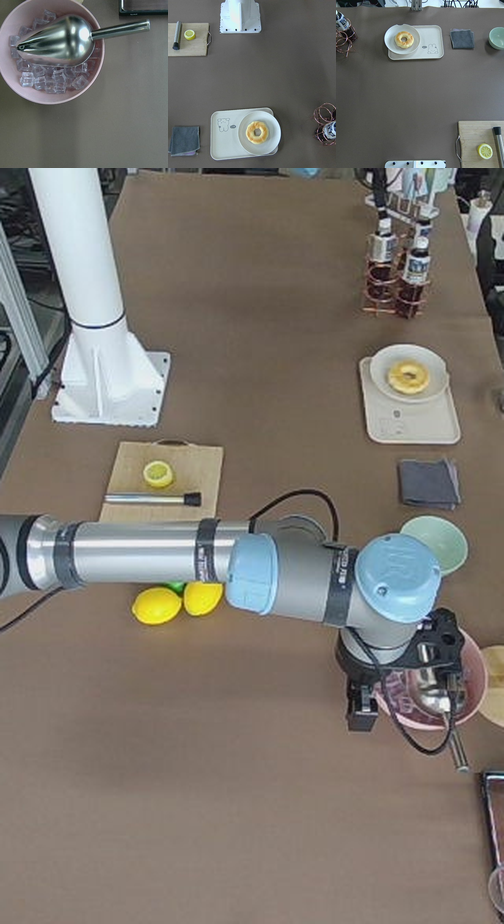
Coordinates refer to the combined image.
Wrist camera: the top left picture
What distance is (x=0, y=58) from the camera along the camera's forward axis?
310mm

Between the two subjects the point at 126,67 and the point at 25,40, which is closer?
the point at 25,40

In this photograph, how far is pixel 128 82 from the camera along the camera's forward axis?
38.0 cm

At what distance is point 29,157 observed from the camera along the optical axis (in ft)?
1.314

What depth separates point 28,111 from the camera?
0.402 metres

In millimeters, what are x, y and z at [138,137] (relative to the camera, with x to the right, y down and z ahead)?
(129, 125, 377)

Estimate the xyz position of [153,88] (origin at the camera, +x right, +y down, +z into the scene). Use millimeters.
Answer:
(164, 10, 374)

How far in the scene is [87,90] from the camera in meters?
0.389

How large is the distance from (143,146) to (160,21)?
0.972 ft

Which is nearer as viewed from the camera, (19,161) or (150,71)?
(150,71)

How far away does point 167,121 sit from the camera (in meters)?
0.371

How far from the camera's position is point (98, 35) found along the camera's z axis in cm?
27.3

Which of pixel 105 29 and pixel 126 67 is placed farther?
pixel 126 67

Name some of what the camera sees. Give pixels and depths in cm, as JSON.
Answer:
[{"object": "metal scoop", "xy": [59, 40], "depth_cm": 28.3}, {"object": "pink ice bowl", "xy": [14, 80], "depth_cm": 32.4}]

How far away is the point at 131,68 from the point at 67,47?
6.84 inches

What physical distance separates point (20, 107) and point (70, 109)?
0.122m

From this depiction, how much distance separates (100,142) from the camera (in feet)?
1.263

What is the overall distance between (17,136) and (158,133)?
0.340 meters
